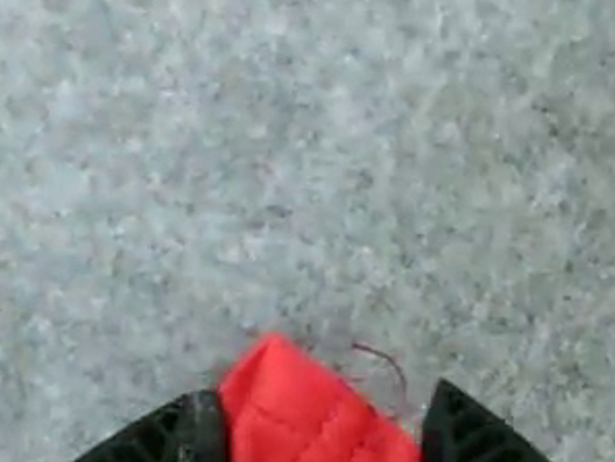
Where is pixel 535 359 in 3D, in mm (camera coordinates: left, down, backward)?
(-33, 19, -138)

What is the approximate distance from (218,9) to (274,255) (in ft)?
0.111

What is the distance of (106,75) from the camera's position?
0.401ft

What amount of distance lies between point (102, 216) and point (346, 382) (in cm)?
4.0

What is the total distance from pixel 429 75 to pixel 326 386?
0.046 metres

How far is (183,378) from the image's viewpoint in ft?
0.400

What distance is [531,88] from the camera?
0.457 ft

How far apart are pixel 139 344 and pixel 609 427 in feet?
0.231

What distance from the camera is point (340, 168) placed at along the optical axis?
0.131 metres

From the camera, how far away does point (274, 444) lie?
0.394 feet

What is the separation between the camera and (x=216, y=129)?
12.6cm

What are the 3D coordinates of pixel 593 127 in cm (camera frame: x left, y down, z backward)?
(-4.2, -1.5, -14.2)

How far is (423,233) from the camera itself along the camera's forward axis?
13.4 centimetres

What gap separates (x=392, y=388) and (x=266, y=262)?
2.5 cm

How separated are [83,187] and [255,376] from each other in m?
0.033

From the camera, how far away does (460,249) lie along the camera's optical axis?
13.5 centimetres

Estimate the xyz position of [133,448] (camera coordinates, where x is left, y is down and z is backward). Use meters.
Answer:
(0.021, 0.027, -0.114)

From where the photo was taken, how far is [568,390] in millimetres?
139
